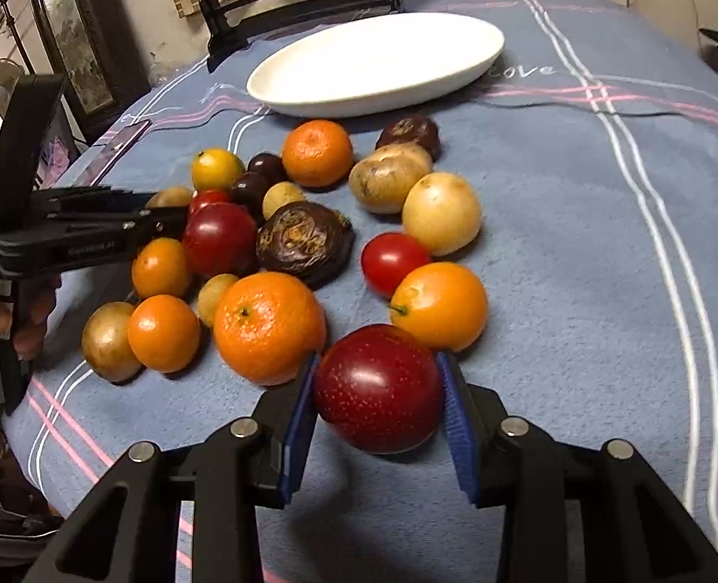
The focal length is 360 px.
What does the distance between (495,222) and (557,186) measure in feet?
0.15

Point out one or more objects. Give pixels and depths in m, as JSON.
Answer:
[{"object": "dark red round fruit", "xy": [379, 389], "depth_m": 0.092}]

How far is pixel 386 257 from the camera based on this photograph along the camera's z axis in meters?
0.14

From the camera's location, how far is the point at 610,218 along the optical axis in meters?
0.15

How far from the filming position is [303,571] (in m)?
0.10

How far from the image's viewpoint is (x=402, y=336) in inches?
4.15

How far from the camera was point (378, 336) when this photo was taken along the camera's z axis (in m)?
0.10

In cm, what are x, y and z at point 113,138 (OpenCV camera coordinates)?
(-38.2, -22.5, 42.4)

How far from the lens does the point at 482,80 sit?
0.26 metres

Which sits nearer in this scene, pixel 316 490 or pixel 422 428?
pixel 422 428

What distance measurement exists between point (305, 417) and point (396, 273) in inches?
2.81

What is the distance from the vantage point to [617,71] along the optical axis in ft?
0.73

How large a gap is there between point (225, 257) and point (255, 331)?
0.07 metres

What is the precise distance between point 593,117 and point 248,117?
11.82 inches

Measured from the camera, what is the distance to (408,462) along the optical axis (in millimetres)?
115

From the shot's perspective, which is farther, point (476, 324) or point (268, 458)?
point (476, 324)

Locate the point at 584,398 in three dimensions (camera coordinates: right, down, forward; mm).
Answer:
(81, 40, 109)

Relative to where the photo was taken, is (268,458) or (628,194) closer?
(268,458)
